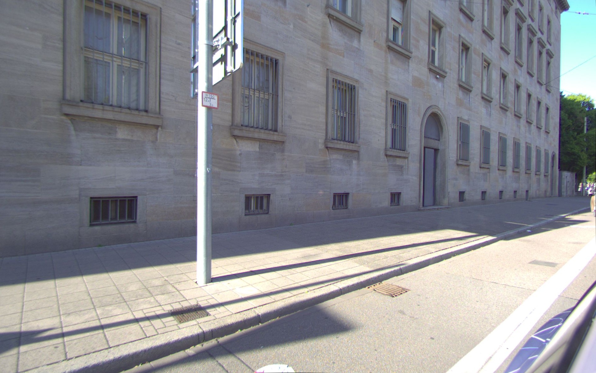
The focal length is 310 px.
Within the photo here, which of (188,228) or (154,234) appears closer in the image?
(154,234)

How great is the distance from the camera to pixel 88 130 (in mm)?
5731

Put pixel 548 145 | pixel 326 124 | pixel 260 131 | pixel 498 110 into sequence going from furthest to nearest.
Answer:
pixel 548 145 → pixel 498 110 → pixel 326 124 → pixel 260 131

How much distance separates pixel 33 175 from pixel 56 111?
1.13m

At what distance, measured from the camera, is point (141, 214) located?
6.32 metres

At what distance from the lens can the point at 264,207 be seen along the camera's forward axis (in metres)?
8.62

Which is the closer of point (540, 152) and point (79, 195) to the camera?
point (79, 195)

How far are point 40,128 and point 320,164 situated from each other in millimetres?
6794

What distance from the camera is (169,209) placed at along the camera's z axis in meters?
6.69

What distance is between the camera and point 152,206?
6.47 metres

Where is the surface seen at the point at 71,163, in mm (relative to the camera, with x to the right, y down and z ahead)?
(-4015, -348, 5563)

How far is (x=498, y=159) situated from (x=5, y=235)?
78.1 feet

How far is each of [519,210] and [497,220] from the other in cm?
490

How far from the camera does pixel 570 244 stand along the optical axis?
7761 millimetres

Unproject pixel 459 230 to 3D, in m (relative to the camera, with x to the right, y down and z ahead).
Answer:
(4.84, 1.33, 9.02)

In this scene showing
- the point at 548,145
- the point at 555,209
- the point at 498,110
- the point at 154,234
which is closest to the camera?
the point at 154,234

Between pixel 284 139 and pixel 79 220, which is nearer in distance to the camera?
pixel 79 220

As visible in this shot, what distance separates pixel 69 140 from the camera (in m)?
5.52

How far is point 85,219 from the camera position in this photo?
18.7 ft

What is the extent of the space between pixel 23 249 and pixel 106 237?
120cm

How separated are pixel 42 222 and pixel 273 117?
5.43m

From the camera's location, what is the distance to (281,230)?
796 centimetres

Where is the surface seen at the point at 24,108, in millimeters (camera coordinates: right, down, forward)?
(-4498, -1194, 5136)
